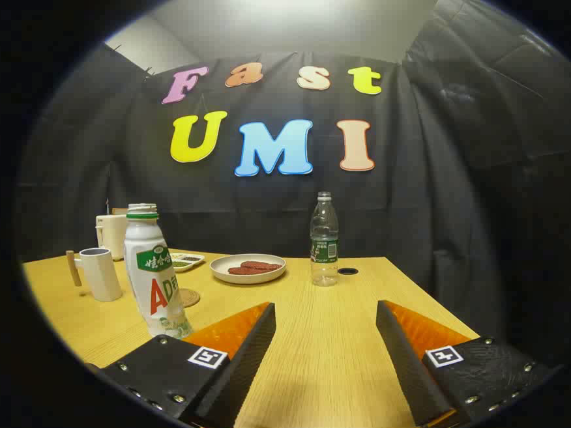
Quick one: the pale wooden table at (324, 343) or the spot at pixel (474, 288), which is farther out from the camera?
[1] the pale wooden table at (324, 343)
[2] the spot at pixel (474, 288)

2

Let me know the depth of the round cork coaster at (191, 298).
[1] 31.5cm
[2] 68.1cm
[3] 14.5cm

1

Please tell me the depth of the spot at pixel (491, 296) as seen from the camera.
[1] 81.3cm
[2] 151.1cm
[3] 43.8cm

3

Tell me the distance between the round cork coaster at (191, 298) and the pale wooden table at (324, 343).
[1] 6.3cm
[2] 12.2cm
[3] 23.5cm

3

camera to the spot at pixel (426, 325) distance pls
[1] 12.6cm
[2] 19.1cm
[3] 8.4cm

3

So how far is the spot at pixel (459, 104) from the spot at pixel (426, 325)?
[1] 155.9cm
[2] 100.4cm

2

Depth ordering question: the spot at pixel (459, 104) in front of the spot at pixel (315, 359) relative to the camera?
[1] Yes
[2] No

2

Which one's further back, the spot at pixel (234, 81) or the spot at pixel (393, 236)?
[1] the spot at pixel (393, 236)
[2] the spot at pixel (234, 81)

2

